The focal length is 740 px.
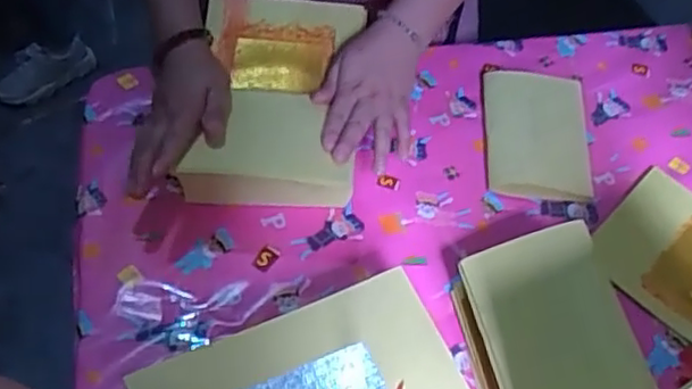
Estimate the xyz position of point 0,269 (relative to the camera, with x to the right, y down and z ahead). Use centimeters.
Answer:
(-74.3, 16.0, 161.7)

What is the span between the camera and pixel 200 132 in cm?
70.1

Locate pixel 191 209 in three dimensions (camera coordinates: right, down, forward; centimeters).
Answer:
(-15.4, 1.5, 74.2)

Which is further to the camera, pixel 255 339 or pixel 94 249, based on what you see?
pixel 94 249

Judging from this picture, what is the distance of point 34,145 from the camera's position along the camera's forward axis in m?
1.609

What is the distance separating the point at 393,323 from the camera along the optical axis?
569mm

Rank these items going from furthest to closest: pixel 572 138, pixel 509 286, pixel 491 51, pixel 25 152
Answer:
1. pixel 25 152
2. pixel 491 51
3. pixel 572 138
4. pixel 509 286

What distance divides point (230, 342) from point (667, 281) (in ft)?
1.423

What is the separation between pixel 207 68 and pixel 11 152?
3.681ft

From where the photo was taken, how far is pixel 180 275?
27.84 inches

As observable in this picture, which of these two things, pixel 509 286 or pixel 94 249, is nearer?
pixel 509 286

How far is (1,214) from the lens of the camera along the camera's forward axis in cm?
159.8

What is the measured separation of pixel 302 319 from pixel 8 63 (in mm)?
1458

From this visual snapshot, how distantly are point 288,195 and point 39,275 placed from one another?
1083 millimetres

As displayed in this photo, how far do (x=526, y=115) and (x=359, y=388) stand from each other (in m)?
0.393

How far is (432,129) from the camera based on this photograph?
81.7 cm

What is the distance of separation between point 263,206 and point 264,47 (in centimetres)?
16.3

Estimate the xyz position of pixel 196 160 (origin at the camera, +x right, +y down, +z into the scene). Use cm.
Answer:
(-13.4, -3.0, 66.8)

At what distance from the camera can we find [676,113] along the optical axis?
0.842 m

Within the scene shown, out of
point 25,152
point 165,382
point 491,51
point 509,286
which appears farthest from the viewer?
point 25,152

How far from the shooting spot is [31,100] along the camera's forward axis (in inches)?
66.12

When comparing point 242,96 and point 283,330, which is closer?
point 283,330

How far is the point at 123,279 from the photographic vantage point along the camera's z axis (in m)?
0.694
